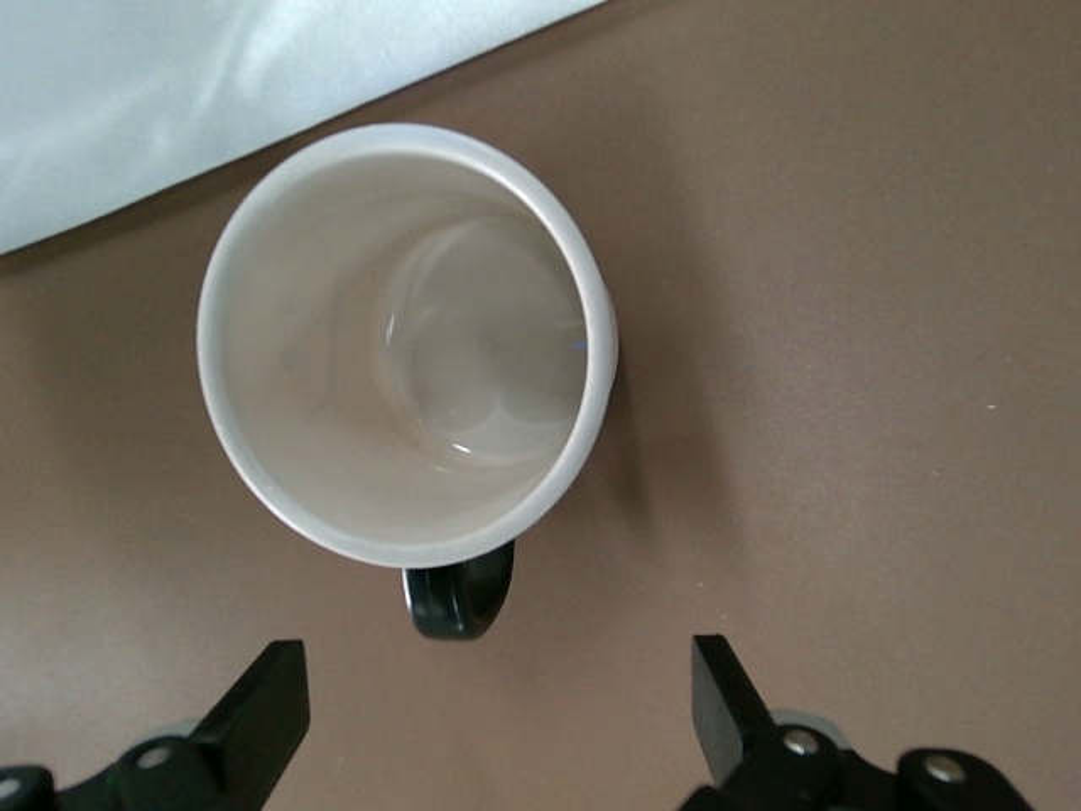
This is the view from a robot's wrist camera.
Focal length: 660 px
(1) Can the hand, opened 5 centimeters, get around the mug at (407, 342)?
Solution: No.
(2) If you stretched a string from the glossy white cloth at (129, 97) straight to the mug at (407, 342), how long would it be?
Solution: Looks like 13.7 centimeters.
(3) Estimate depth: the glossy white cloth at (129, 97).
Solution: Approximately 23.5 centimeters.
